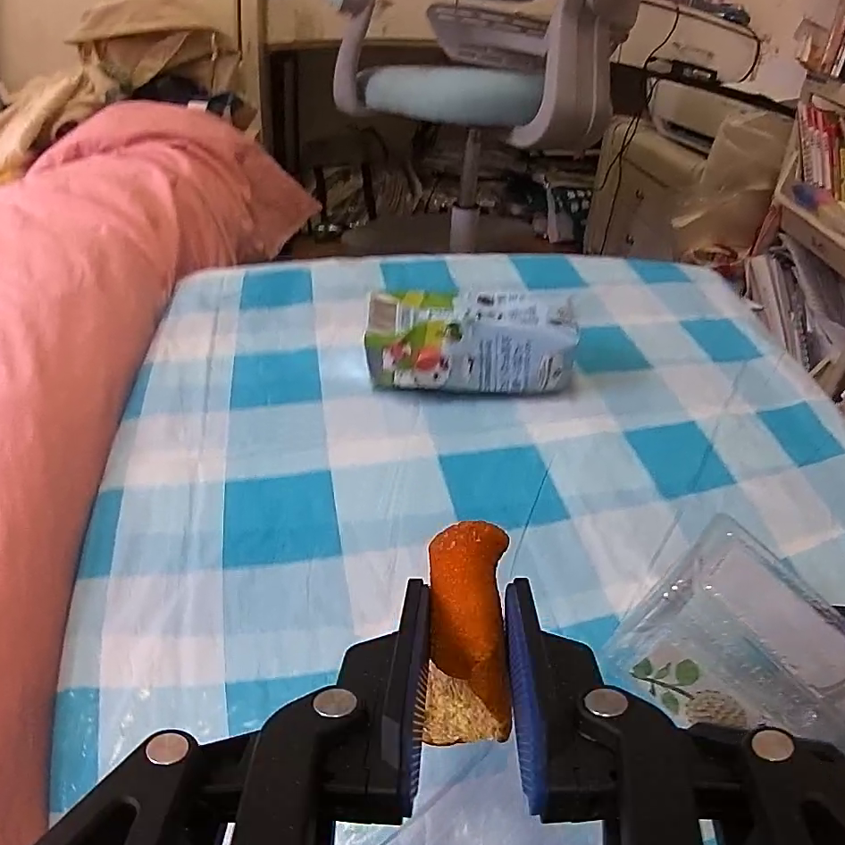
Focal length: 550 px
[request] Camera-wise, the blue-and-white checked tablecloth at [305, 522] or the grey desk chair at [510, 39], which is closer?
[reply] blue-and-white checked tablecloth
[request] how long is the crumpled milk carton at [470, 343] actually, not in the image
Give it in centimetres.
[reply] 12.0
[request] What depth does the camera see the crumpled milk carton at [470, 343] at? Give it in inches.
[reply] 12.2
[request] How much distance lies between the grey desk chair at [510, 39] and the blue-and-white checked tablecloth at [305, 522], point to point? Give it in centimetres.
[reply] 70.6
